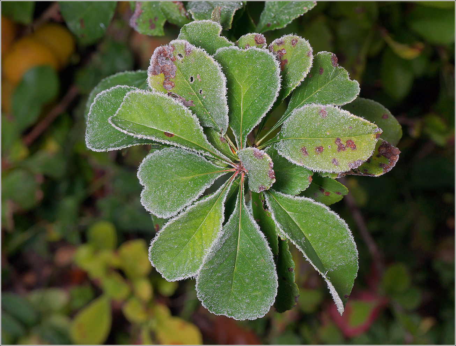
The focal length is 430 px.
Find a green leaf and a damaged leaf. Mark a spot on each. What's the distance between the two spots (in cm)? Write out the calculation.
Green leaf: at (238, 268), depth ~ 11.5 cm
Damaged leaf: at (326, 139), depth ~ 10.5 cm
Offset across the image ~ 4.0 cm
Depth offset = 11.5 - 10.5 = 1.0 cm
Distance = sqrt(offset across the image**2 + depth offset**2) = sqrt(4.0**2 + 1.0**2) = 4.1 cm
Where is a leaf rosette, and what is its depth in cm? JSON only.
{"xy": [245, 159], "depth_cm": 10.9}
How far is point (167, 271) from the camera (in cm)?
11.3
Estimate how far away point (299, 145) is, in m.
0.109
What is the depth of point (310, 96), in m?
0.115
